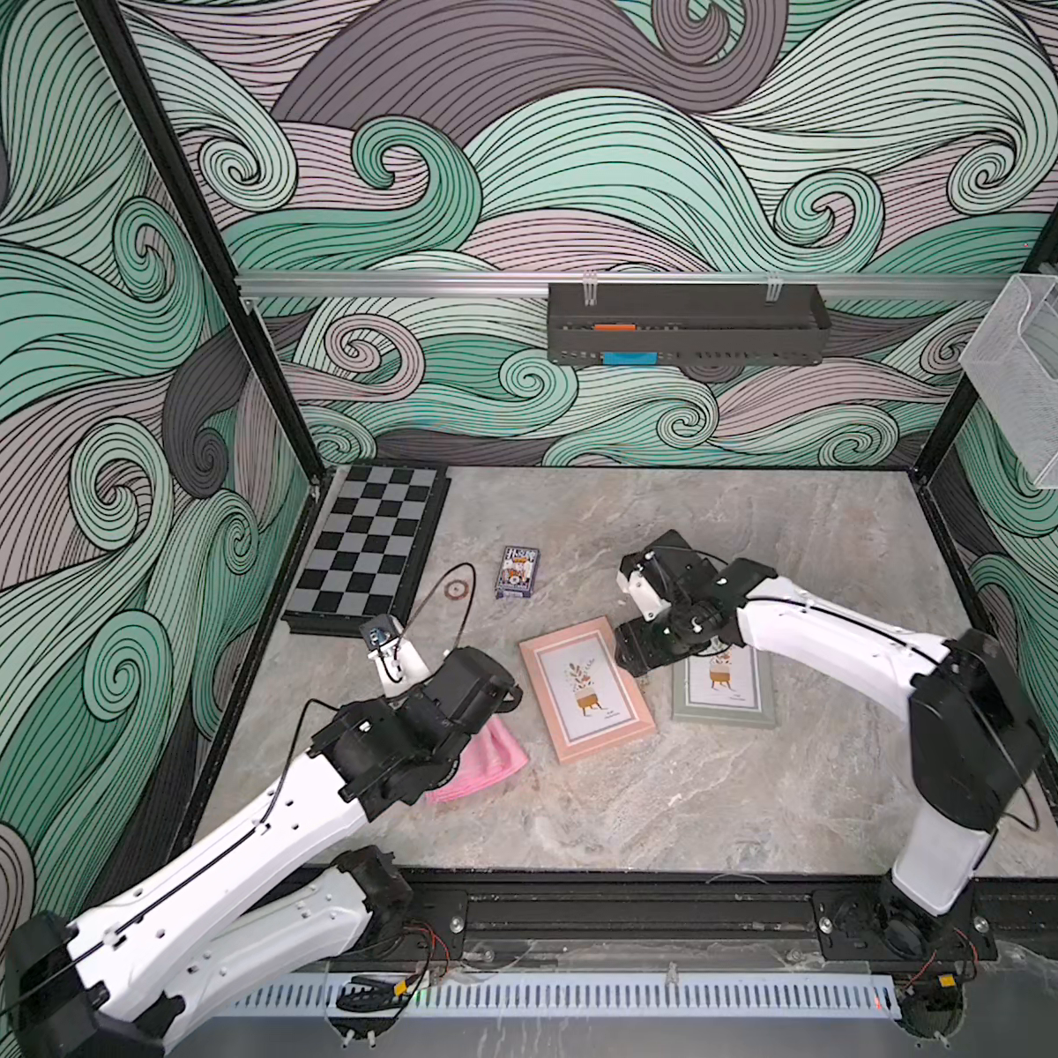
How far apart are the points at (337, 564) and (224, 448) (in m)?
0.24
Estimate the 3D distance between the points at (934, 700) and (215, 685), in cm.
95.7
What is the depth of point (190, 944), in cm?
42.7
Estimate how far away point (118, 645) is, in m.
0.76
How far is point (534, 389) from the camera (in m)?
1.15
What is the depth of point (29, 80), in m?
0.65
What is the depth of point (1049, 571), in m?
0.95
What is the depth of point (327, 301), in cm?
101.3
